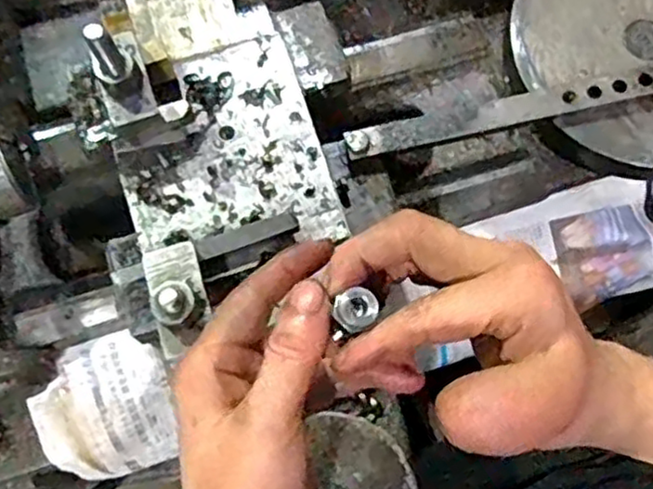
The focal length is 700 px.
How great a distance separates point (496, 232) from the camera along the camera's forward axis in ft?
1.848

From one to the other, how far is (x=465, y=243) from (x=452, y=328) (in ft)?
0.111

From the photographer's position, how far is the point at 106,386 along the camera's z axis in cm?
54.8

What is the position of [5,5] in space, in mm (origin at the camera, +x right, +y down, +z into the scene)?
(-297, -223, 691)

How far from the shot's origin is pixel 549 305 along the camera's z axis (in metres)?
0.248

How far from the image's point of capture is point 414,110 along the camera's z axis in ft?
1.722

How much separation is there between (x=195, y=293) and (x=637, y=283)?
1.336 ft

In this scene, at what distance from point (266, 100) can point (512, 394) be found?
0.242 meters

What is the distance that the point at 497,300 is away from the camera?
0.248m

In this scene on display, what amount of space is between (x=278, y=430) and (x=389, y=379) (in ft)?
0.212

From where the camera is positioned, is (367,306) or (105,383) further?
(105,383)

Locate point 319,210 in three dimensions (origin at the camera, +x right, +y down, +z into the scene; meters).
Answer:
(-0.002, -0.018, 0.392)

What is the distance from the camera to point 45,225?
609 millimetres

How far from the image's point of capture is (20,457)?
0.571 m

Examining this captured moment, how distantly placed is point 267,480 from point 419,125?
27.6 centimetres

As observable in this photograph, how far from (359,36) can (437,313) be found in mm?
471

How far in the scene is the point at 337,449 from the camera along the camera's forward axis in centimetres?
37.8

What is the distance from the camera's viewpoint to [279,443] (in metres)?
0.247

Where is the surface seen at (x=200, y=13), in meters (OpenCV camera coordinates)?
(-0.082, -0.154, 0.482)
